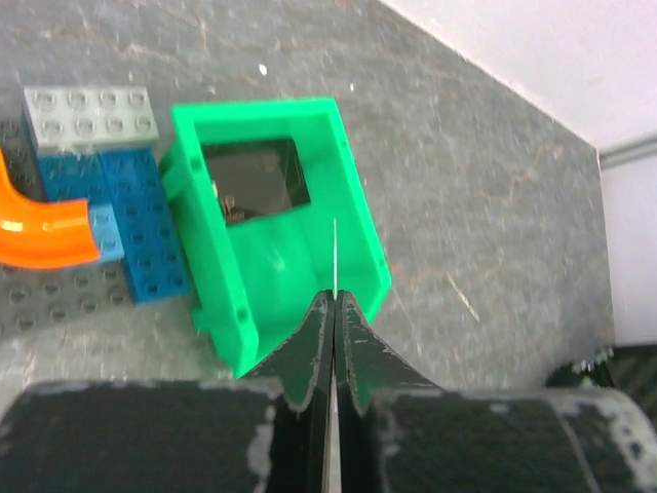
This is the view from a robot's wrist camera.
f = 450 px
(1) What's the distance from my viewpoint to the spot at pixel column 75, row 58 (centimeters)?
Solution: 29.9cm
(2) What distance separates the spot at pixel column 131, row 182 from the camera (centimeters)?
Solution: 27.8cm
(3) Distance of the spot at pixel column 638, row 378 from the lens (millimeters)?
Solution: 525mm
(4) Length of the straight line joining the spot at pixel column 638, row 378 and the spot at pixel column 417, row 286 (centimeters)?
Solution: 32.2cm
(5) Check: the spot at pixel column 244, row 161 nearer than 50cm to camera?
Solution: yes
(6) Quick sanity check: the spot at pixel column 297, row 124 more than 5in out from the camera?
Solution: yes
